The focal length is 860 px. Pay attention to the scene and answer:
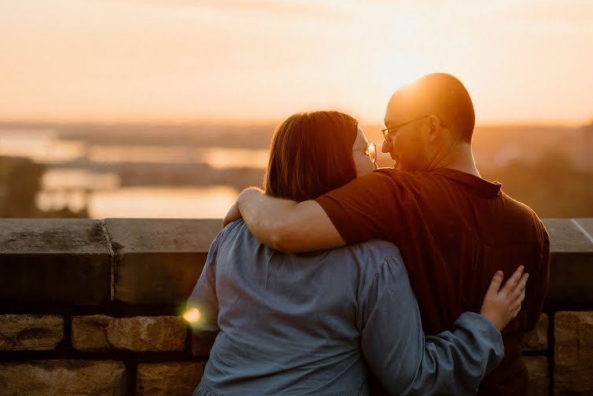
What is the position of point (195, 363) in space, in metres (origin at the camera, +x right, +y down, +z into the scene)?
(-0.37, 0.62, 3.21)

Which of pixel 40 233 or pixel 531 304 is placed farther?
pixel 40 233

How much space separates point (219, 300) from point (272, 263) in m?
0.23

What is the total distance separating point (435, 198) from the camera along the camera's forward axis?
244cm

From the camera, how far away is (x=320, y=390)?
2379 millimetres

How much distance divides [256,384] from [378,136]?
0.91m

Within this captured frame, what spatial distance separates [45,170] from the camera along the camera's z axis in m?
79.4

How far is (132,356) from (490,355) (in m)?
1.39

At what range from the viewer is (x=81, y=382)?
312 cm

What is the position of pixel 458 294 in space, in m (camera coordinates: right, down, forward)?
(0.47, 0.28, 2.48)

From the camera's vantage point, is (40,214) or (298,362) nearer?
(298,362)

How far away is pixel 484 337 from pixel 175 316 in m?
1.23

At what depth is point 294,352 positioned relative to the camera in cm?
237

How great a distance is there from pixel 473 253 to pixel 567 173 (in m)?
65.5

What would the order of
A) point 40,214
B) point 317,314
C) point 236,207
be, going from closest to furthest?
point 317,314, point 236,207, point 40,214

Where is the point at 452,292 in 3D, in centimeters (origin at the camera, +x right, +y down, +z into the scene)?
(44, 27, 246)

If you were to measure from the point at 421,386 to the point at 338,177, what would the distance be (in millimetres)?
628

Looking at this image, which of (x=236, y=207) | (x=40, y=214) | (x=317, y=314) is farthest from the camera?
(x=40, y=214)

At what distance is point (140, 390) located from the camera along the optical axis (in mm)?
3195

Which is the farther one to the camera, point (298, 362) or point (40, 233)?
point (40, 233)

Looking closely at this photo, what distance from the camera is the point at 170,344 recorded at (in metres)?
3.17

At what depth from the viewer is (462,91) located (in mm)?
2655

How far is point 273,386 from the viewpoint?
7.81 feet
